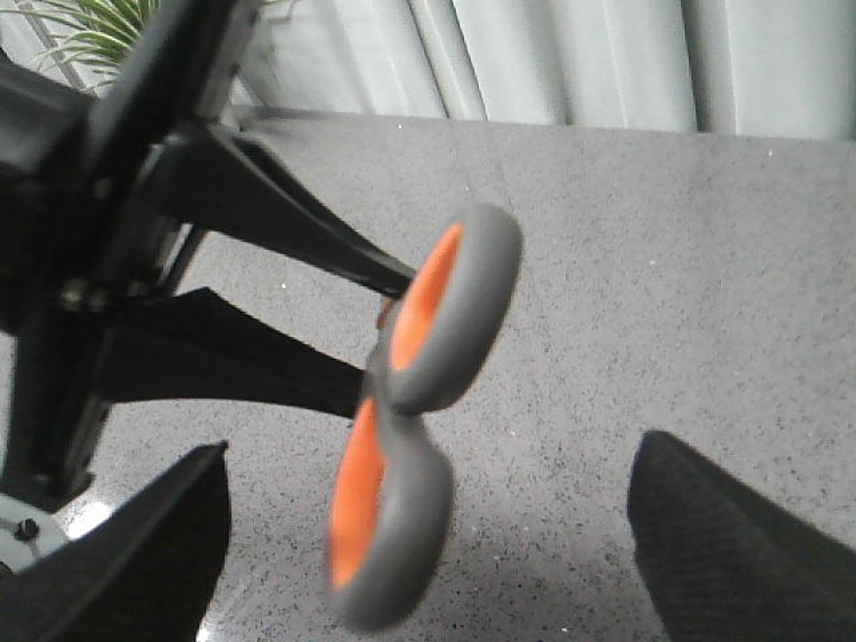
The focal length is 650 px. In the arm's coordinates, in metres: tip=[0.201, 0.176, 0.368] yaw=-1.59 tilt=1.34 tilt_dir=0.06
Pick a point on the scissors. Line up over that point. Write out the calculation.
Scissors: pixel (401, 495)
Going straight down, the gripper lands at: (436, 484)
Error right in the picture ≈ -0.002 m
Error up in the picture ≈ -0.011 m
Picture right, in the arm's axes = (cos(yaw), sin(yaw)) = (cos(-1.59), sin(-1.59)) = (-0.019, -1.000)
Picture up, in the arm's axes = (-sin(yaw), cos(yaw)) = (1.000, -0.019)
Move = error right · picture right + error up · picture up = -0.002 · (-0.019, -1.000) + (-0.011) · (1.000, -0.019) = (-0.011, 0.002) m
Goal = tip + move = (0.201, 0.176) + (-0.011, 0.002) = (0.190, 0.178) m
Distance to move = √((-0.011)² + 0.002²) = 0.011 m
Lined up already (within 0.02 m)? 0.011 < 0.02, so yes
